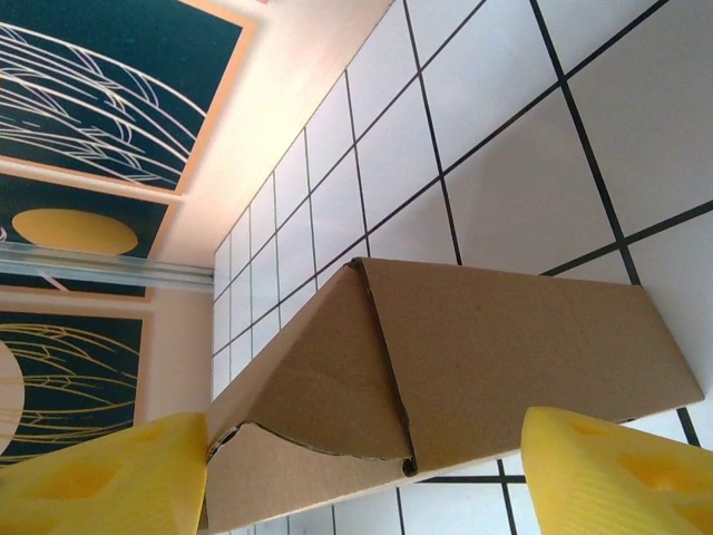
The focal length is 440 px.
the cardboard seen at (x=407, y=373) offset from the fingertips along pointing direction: 1.3 cm
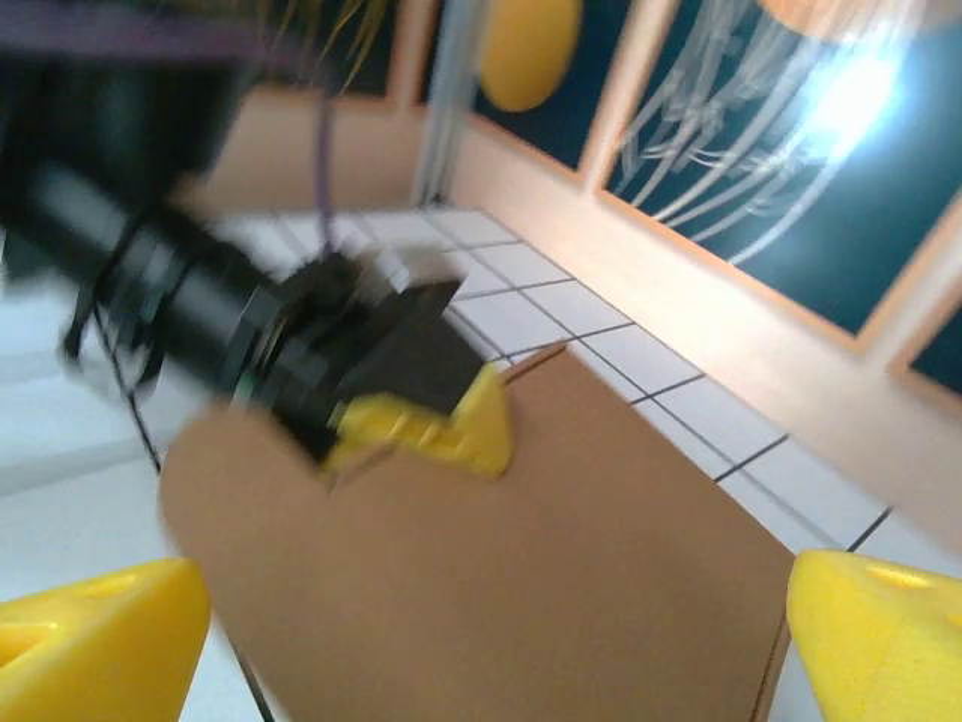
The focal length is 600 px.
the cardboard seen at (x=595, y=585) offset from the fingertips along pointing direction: 7.5 cm
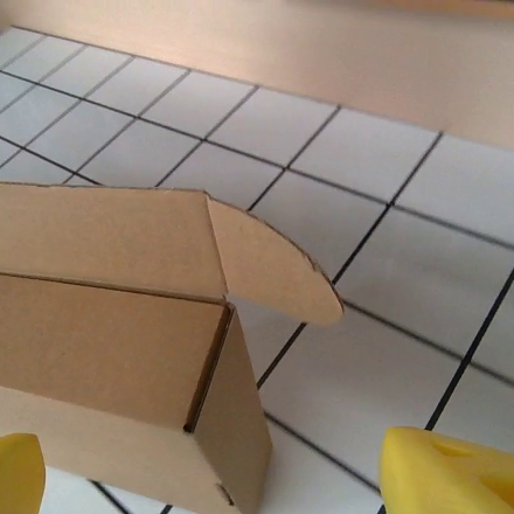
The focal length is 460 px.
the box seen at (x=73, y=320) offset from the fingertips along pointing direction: 8.7 cm
